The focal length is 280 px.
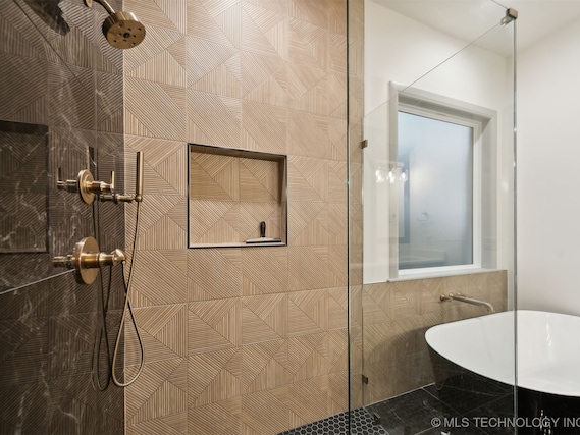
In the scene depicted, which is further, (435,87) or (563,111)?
(563,111)

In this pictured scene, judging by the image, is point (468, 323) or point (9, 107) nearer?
point (9, 107)

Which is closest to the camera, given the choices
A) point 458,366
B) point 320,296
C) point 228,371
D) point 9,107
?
point 9,107

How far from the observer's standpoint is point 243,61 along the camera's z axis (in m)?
1.55

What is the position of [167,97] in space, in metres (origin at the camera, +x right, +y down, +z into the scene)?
(-0.61, -0.60, 1.39)

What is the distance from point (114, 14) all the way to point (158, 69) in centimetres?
59

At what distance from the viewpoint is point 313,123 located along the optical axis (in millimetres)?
1742

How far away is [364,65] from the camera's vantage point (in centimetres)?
123

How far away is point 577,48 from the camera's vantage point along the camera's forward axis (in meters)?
2.05

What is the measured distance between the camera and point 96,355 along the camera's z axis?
0.89 metres

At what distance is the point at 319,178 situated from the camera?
1.76 metres

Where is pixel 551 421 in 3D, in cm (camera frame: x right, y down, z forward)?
(120, 93, 126)

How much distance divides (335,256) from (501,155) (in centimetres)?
101

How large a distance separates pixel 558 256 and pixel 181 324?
2723 millimetres

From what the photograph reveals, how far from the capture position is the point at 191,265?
1.42 m

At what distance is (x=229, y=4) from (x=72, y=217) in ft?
4.75

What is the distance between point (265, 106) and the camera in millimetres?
1602

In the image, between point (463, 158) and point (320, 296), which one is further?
point (320, 296)

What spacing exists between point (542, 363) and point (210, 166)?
2.65 metres

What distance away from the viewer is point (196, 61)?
4.72 feet

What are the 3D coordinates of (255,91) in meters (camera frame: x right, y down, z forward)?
(-0.20, -0.72, 1.58)

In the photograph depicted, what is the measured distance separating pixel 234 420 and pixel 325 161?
156 cm

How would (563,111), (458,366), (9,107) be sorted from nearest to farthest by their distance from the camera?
(9,107) → (458,366) → (563,111)
